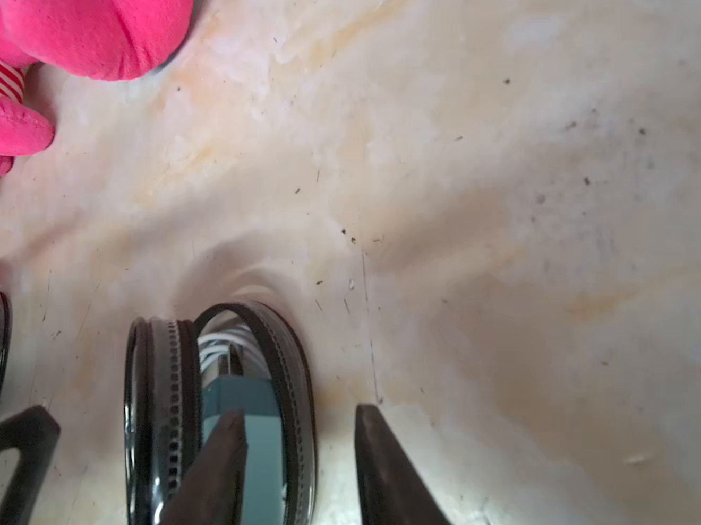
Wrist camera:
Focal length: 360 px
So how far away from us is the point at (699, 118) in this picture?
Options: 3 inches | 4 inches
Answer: 4 inches
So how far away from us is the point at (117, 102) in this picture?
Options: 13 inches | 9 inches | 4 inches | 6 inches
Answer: 9 inches
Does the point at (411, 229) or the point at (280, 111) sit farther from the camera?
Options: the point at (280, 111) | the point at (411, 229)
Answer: the point at (280, 111)
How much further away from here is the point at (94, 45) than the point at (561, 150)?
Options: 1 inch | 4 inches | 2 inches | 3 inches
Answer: 1 inch
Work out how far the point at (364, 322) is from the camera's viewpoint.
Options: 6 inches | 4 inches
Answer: 6 inches
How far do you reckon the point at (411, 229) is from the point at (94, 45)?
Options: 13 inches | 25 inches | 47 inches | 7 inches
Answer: 7 inches
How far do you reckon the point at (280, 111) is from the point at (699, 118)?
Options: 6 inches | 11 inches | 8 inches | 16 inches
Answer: 6 inches
